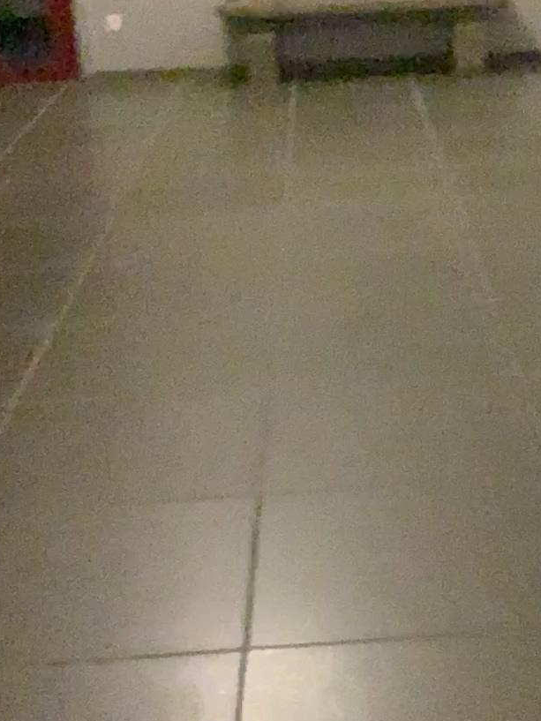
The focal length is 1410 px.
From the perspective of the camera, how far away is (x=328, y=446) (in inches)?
134

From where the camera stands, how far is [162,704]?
2.42 m

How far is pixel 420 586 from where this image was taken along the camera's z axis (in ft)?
8.96

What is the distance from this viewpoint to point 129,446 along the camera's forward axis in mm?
3512

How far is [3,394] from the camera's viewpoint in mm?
3932

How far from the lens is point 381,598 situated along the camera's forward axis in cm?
270
